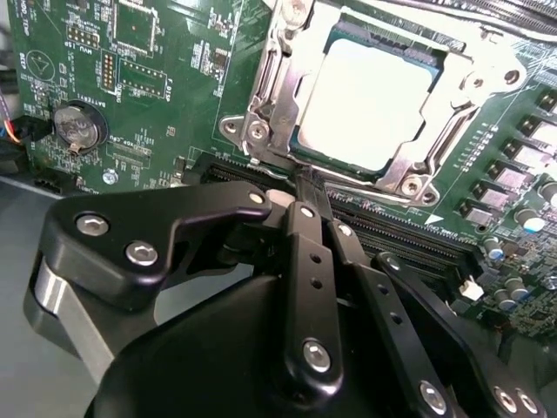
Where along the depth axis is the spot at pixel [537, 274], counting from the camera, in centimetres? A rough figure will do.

Estimated at 17 centimetres.

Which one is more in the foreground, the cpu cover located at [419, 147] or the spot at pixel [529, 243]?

I'd say the cpu cover located at [419, 147].

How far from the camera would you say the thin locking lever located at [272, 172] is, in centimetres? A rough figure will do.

16 centimetres or so.

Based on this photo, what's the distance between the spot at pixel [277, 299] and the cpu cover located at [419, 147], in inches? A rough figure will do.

4 inches or so.

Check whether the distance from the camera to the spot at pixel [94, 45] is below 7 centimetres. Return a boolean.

false

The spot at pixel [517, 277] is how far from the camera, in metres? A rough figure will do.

0.17 metres from the camera.

